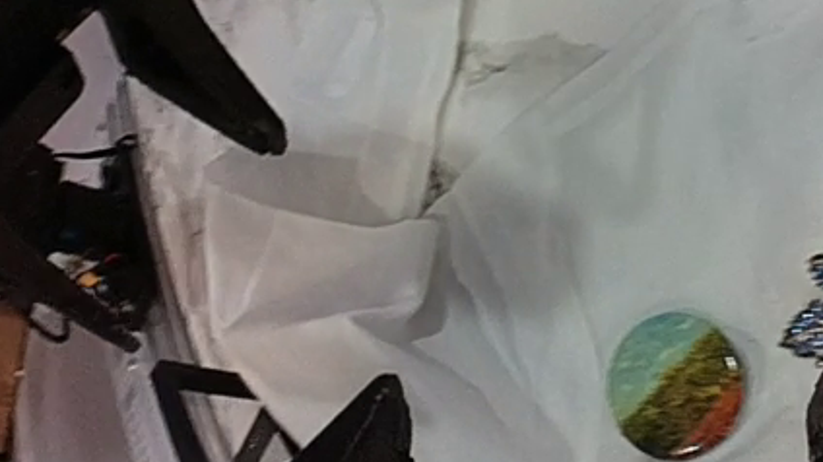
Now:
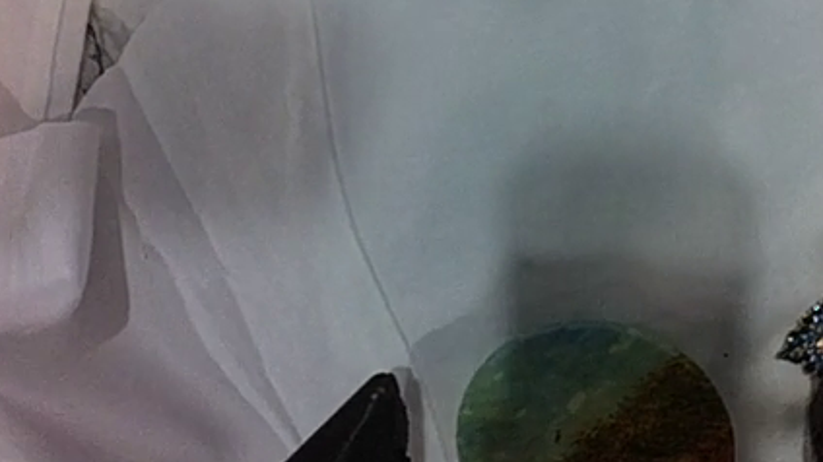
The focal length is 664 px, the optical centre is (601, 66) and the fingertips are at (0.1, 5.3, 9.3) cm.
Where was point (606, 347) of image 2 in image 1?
[680, 324]
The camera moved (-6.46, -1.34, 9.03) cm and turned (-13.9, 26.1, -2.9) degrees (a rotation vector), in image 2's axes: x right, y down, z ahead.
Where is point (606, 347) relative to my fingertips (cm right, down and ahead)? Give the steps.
Match in image 1: (680, 324)
Lens distortion: significant, but it mostly cancels in the depth
Corrected for the turn = (680, 324) rotated by (13.9, -26.1, 2.9) degrees = (362, 154)
Disparity in x = 362 - 606 = -244 px
Pixels from centre = 362 - 601 = -239 px
Depth = (focal length · move right - pixels from centre · move ahead) / disparity = (664 · (-6.46) - (-239) · 9.03) / (-244) = (-4289.44 - (-2158.17)) / (-244) = -2131.27 / (-244) = 8.7 cm
Right of the camera ≈ 0.1 cm
Down from the camera ≈ 3.9 cm
From the fingertips = (right, down, depth) - fingertips = (0.1, 3.9, 8.7) - (0.1, 5.3, 9.3) = (0.0, -1.4, -0.6) cm
Is that point where the fingertips would close? maybe
